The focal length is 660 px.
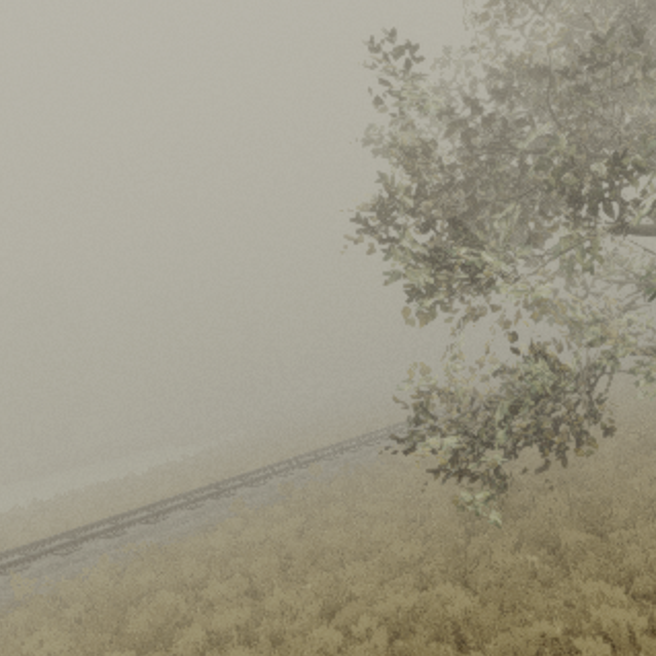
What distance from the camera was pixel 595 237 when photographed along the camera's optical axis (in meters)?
9.33

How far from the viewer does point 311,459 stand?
915 inches

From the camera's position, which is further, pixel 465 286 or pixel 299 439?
pixel 299 439

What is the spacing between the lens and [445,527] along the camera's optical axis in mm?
12460

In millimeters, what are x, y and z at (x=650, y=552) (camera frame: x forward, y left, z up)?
(8862, -4701, -3272)

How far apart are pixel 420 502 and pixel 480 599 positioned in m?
7.40

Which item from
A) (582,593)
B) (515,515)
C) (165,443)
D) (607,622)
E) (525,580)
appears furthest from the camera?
(165,443)

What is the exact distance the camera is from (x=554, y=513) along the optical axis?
11577 millimetres

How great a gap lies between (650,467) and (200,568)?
9.46 m

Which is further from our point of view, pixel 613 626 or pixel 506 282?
pixel 506 282

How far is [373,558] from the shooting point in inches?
458

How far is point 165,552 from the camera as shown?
48.7 ft

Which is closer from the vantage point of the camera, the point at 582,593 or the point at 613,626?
the point at 613,626

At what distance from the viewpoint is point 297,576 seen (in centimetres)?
1183

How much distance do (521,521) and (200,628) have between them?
19.5ft

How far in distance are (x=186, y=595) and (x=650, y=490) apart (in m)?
8.94

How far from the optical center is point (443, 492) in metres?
16.1

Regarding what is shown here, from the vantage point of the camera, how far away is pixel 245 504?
18.9 metres

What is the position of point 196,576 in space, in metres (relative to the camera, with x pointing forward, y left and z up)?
(12.69, 2.47, -4.84)

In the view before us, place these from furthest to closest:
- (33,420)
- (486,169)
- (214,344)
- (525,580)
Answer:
1. (214,344)
2. (33,420)
3. (486,169)
4. (525,580)
